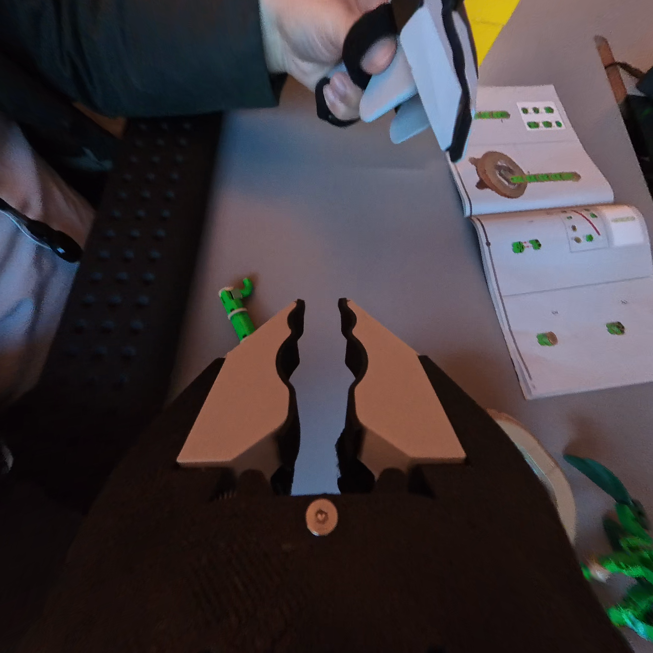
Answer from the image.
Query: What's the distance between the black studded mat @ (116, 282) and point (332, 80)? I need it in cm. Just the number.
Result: 23.9
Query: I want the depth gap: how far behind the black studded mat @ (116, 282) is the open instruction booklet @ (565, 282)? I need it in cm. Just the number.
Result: 4.4
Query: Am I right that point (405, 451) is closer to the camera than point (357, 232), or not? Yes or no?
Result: Yes.
